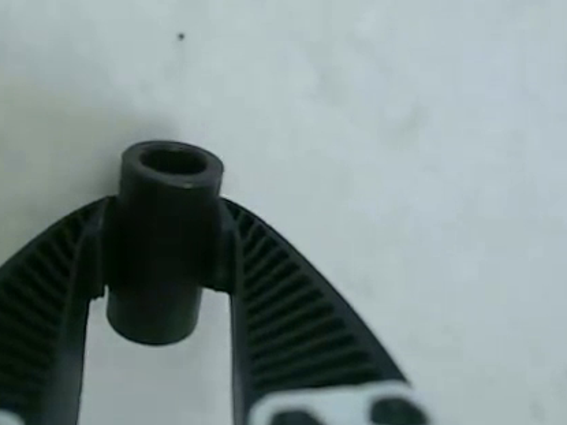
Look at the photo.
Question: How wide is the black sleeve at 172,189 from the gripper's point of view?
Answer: 0.024 m

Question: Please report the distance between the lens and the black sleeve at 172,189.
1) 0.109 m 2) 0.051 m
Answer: 1)

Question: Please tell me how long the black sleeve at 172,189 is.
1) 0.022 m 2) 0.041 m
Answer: 2)

